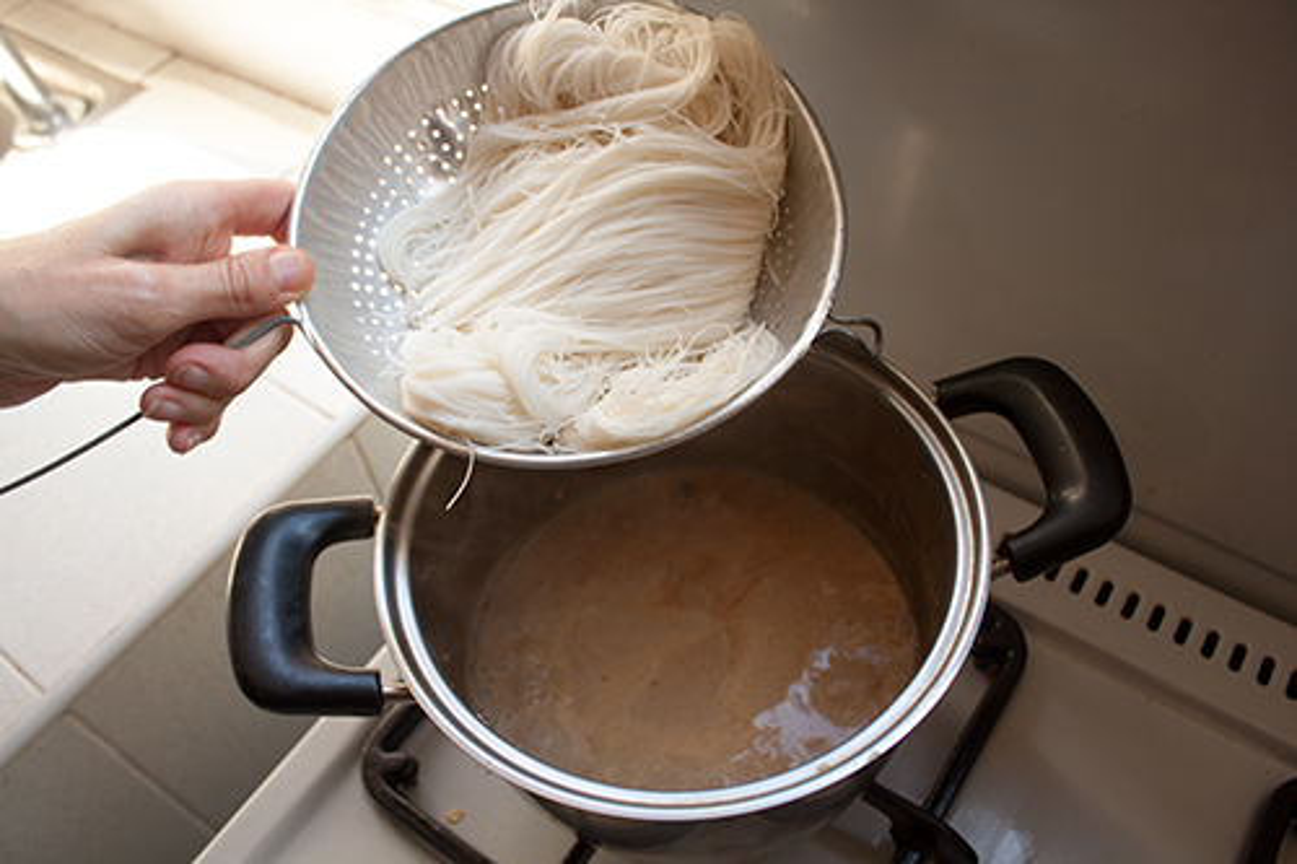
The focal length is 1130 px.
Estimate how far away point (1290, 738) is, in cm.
47.0
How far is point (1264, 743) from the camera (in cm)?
47.7
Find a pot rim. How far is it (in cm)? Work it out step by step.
Position in the image: (706, 797)
Endpoints: (411, 694), (987, 600)
Apparent size = √((987 - 411)² + (694 - 600)²) = 584 px
Actual size ≈ 20.1 cm
Distance = focal length · actual size / apparent size = 1130 · 20.1 / 584 = 38.9 cm
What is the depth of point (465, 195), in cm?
48.0
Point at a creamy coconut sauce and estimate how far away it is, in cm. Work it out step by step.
Position in the image: (693, 631)
Endpoints: (470, 662), (906, 611)
Apparent size = √((906 - 470)² + (662 - 611)²) = 439 px
Actual size ≈ 19.9 cm
Distance = focal length · actual size / apparent size = 1130 · 19.9 / 439 = 51.2 cm
